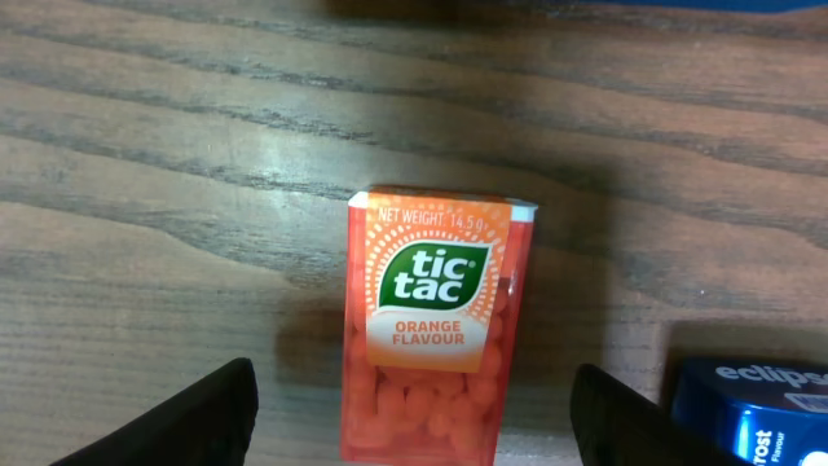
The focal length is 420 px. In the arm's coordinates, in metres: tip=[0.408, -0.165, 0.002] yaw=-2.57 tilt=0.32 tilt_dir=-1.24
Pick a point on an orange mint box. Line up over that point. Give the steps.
Orange mint box: at (434, 285)
Spot straight below the gripper: (406, 389)
Gap right in the image ≈ 0.006 m
Gap up in the image ≈ 0.026 m
Image right, in the arm's axes = (cos(yaw), sin(yaw)) = (cos(-2.57), sin(-2.57)) = (-0.841, -0.541)
Image up, in the arm's axes = (-sin(yaw), cos(yaw)) = (0.541, -0.841)
Move = gap right × image right + gap up × image up = 0.006 × (-0.841, -0.541) + 0.026 × (0.541, -0.841) = (0.009, -0.025) m
Target = tip + move = (0.408, -0.165) + (0.009, -0.025) = (0.417, -0.190) m
Distance to move = √(0.009² + (-0.025)²) = 0.027 m
Lined up before moving (within 0.02 m)? 0.027 ≥ 0.02, so no
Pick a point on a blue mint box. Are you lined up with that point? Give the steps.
Blue mint box: at (758, 401)
Spot straight below the gripper: (406, 389)
Gap right in the image ≈ 0.073 m
Gap up in the image ≈ 0.003 m
Image right, in the arm's axes = (cos(yaw), sin(yaw)) = (cos(-2.57), sin(-2.57)) = (-0.841, -0.541)
Image up, in the arm's axes = (-sin(yaw), cos(yaw)) = (0.541, -0.841)
Move = gap right × image right + gap up × image up = 0.073 × (-0.841, -0.541) + 0.003 × (0.541, -0.841) = (-0.060, -0.042) m
Target = tip + move = (0.408, -0.165) + (-0.060, -0.042) = (0.348, -0.207) m
Distance to move = √((-0.060)² + (-0.042)²) = 0.073 m
Lined up (within 0.02 m)? 0.073 ≥ 0.02, so no
